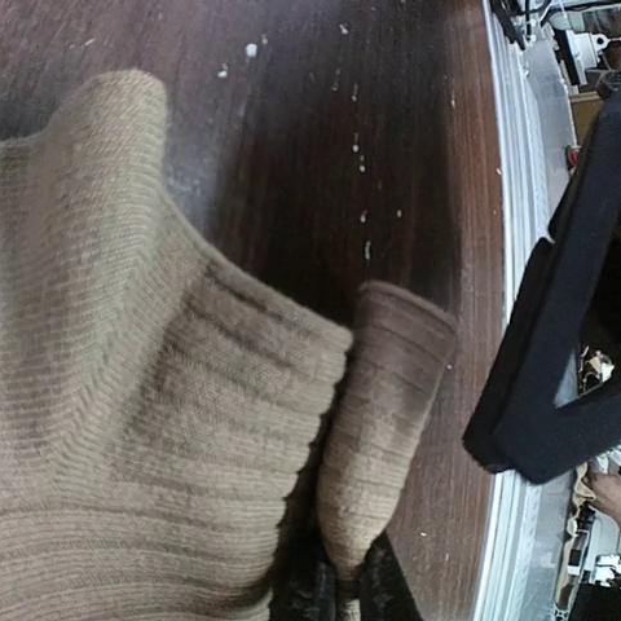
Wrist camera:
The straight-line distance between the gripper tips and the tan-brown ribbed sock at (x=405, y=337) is 52 mm.
